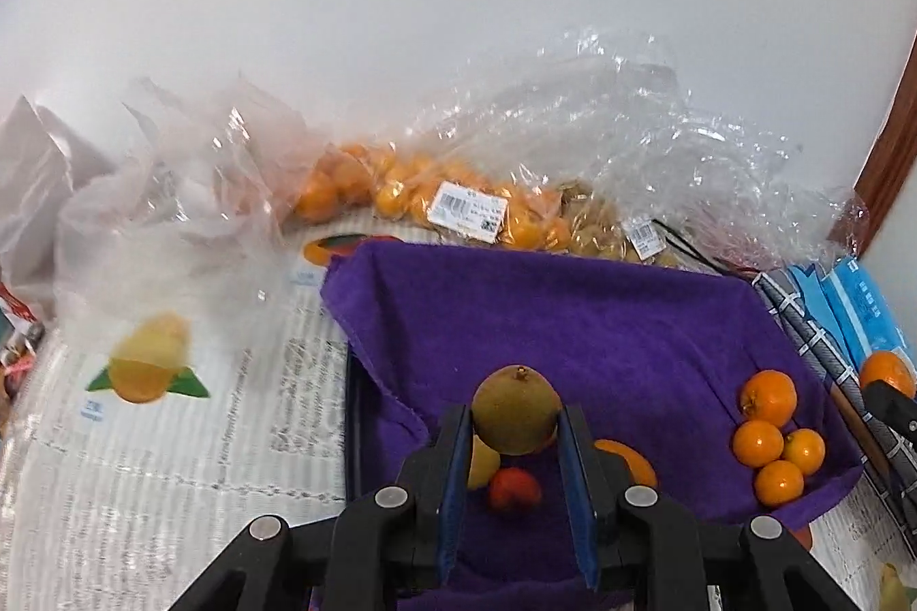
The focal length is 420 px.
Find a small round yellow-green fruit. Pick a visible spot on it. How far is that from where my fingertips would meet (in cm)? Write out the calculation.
Where the fingertips would meet: pixel (514, 418), depth ≈ 13.1 cm
Small round yellow-green fruit: pixel (514, 404), depth ≈ 11.6 cm
Forward = object depth − fingertip depth = 11.6 − 13.1 = -1.5 cm
Right of the fingertips ≈ 0.0 cm
Down from the fingertips ≈ -0.8 cm
Total distance = √(forward² + right² + down²) = √((-1.5)² + 0.0² + (-0.8)²) = 1.7 cm
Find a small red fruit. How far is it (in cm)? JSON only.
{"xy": [514, 491], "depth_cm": 17.1}
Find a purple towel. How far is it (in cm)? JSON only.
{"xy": [655, 353], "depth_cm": 29.0}
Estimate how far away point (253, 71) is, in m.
0.295
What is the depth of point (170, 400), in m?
0.166
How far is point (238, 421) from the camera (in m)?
0.175
